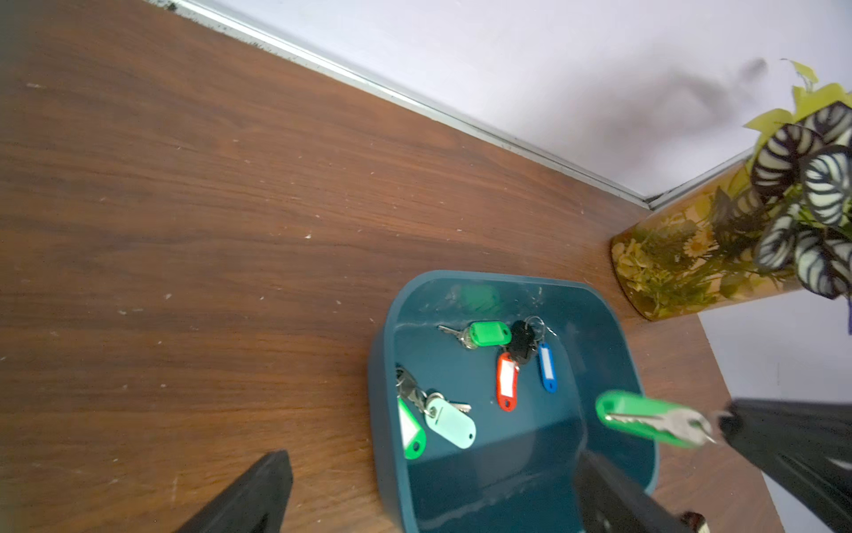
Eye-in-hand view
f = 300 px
Prompt: To make more packing room between the gripper and the blue tag near (546, 358), which direction should the blue tag near (546, 358) be pushed, as seen from the camera, right or left?
Response: right

Prompt: Starting above the blue tag near (546, 358), does the gripper need to move left in the image to reach the green-tagged key near (412, 430)?
Response: yes

